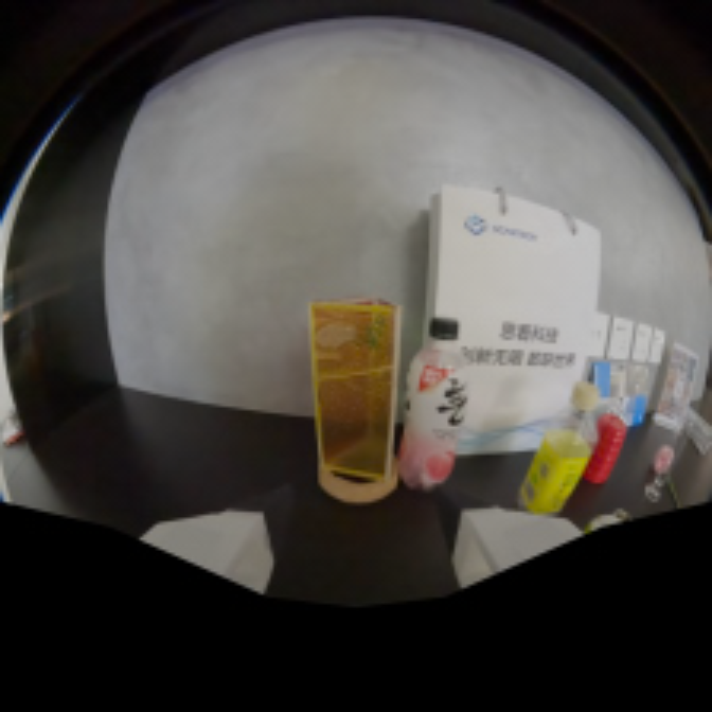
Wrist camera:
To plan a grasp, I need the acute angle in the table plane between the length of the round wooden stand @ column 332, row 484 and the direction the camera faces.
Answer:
roughly 89 deg
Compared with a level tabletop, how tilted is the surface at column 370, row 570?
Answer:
roughly 0 deg
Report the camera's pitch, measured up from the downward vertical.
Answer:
roughly 71 deg
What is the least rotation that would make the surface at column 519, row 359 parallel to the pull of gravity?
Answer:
roughly 3 deg
